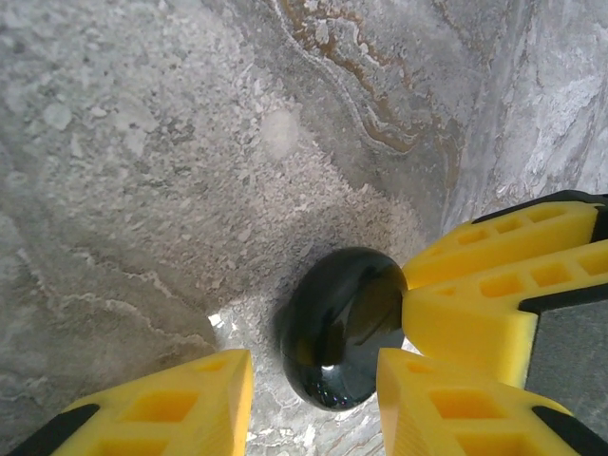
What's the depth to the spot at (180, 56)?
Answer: 7.3 cm.
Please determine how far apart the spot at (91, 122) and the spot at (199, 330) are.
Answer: 5.2 cm.
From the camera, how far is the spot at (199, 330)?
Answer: 9.1 cm.
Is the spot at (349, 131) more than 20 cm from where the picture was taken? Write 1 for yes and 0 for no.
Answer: 0
